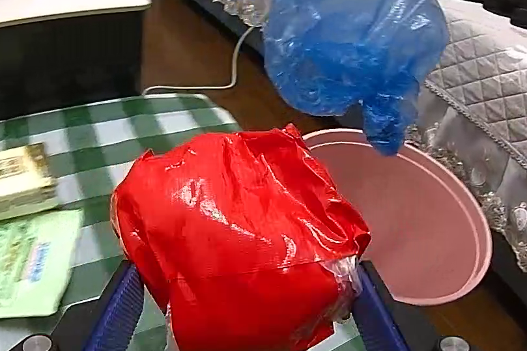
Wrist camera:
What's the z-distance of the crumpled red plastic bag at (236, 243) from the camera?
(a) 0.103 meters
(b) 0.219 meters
a
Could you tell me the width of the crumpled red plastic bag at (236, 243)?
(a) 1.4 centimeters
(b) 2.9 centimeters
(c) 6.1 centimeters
c
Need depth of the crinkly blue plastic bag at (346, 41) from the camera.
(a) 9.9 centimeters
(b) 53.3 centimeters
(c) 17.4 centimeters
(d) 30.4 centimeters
c
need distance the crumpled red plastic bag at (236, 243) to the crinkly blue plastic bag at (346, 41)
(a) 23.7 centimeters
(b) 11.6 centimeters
b
